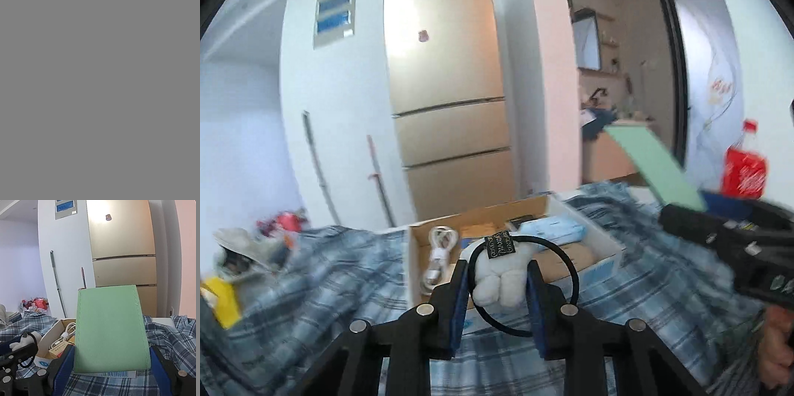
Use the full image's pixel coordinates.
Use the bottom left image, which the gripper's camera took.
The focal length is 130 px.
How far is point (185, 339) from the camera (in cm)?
26.2
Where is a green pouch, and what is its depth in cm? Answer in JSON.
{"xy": [111, 328], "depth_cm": 12.4}
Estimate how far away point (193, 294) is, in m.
1.055
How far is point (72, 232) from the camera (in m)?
1.369
